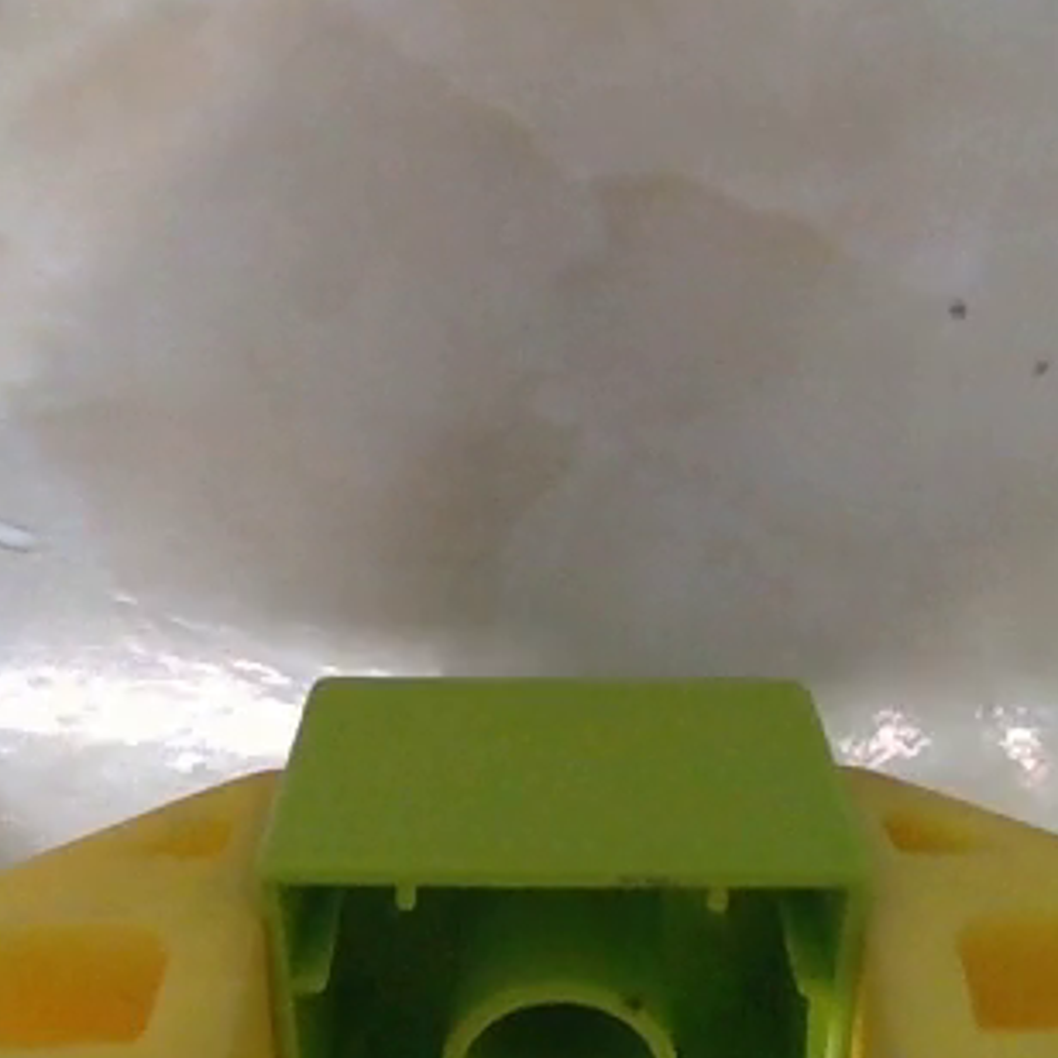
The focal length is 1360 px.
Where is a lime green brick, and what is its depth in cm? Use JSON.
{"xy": [571, 918], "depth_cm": 8.1}
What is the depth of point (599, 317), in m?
0.11
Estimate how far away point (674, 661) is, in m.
0.11
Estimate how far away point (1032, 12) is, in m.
0.10
